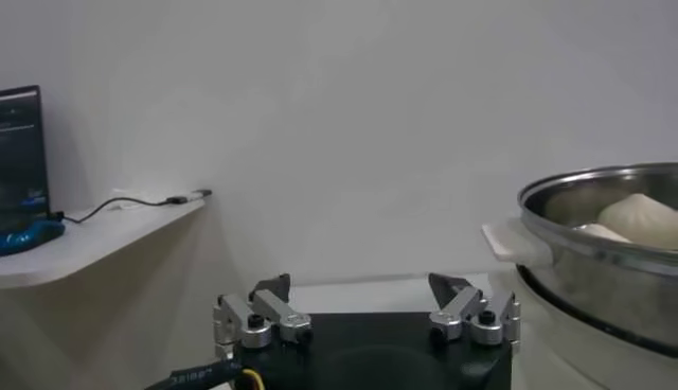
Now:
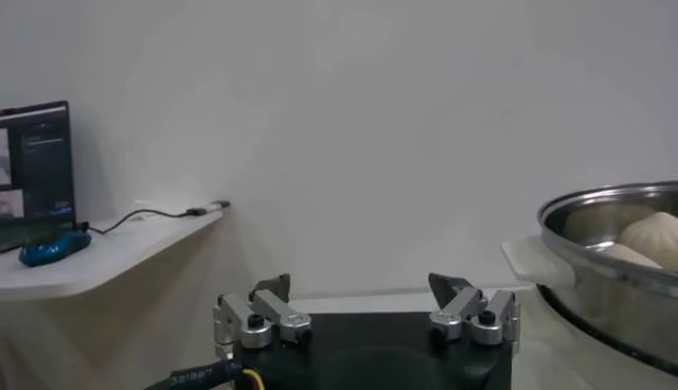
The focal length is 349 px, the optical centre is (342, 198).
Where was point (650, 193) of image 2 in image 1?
[627, 176]
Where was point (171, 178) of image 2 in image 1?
[150, 166]
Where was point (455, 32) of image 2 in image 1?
[438, 15]
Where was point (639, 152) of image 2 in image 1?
[618, 137]
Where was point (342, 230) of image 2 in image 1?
[326, 217]
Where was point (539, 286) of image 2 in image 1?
[518, 267]
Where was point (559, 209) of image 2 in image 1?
[540, 191]
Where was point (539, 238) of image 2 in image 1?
[519, 220]
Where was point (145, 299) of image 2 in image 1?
[126, 290]
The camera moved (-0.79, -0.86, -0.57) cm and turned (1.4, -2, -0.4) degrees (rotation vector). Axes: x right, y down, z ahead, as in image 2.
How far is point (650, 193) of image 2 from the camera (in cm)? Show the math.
In image 1: (627, 176)
Lens distortion: small
With the camera's turn undone = (627, 176) rotated by (-1.4, 2, 0.4) degrees = (648, 186)
Disparity in y = 186 - 193 = -7 px, too small to triangulate
Estimated depth ≈ 40.6 cm
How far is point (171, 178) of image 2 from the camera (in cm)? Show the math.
In image 1: (150, 166)
Lens distortion: small
With the camera's turn undone = (150, 166) rotated by (-1.4, 2, 0.4) degrees = (166, 174)
Disparity in x = 166 - 171 = -5 px, too small to triangulate
Estimated depth ≈ 72.2 cm
